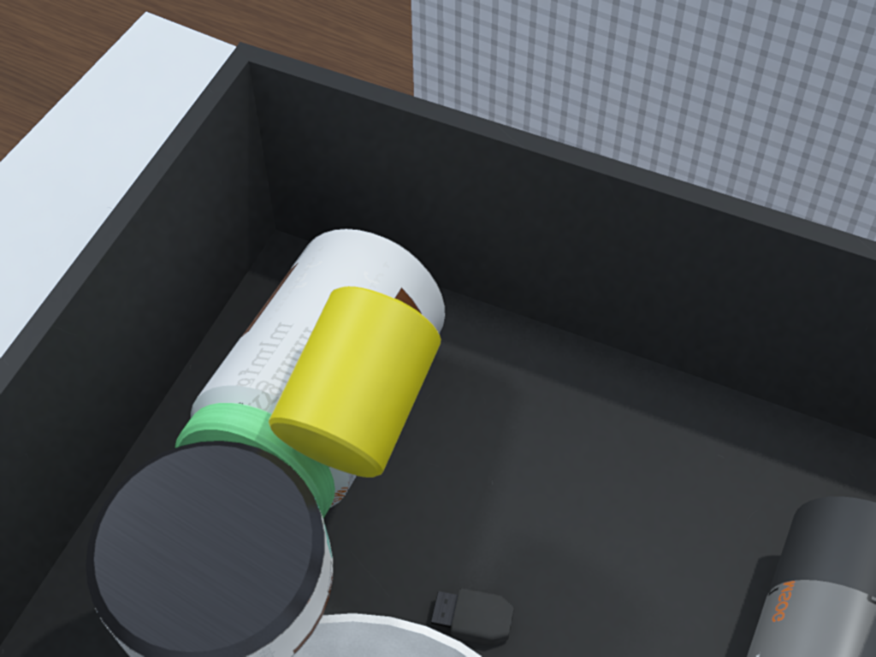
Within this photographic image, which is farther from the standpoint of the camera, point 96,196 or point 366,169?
point 96,196

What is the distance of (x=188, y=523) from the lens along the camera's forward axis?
0.490 metres

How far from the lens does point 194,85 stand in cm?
77.3

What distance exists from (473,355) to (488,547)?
102mm

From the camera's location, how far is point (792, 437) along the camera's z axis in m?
0.633

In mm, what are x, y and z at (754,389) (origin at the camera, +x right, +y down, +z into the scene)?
(147, 28, 642)

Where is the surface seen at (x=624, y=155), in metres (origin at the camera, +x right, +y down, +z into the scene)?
(0.162, -0.150, 1.196)

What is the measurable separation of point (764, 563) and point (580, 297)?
146 mm

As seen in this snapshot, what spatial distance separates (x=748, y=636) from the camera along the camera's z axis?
57.7 cm

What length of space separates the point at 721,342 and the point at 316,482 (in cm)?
20.3

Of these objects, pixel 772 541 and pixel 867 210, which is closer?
pixel 772 541

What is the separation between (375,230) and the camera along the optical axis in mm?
671

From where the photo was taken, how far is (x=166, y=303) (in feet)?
2.023

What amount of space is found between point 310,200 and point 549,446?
6.61 inches

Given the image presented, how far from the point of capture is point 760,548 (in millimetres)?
601

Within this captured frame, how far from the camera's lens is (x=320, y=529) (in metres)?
0.489

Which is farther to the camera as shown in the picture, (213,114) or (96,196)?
(96,196)
